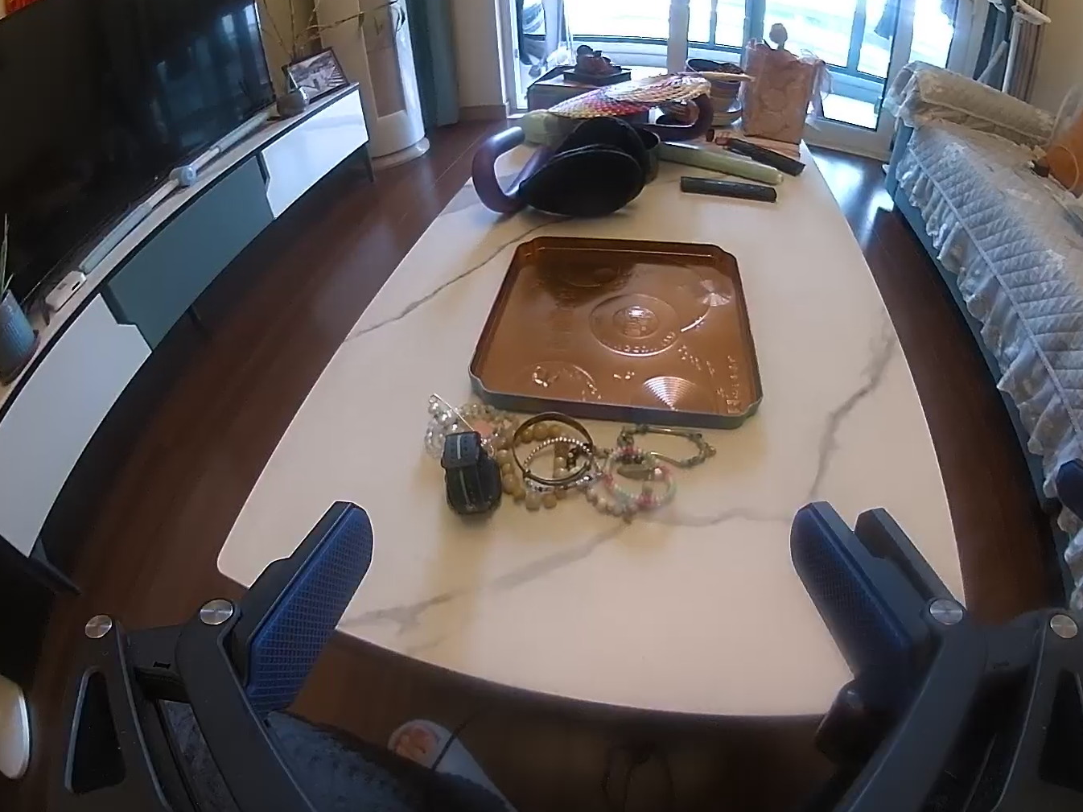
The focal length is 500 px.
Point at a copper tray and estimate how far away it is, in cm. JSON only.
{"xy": [638, 331], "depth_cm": 47.8}
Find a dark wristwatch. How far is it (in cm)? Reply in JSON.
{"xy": [472, 476], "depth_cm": 30.8}
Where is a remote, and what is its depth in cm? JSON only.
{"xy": [705, 186], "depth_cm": 69.2}
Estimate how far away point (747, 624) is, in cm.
28.0
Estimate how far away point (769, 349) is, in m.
0.458
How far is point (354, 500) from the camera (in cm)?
34.9
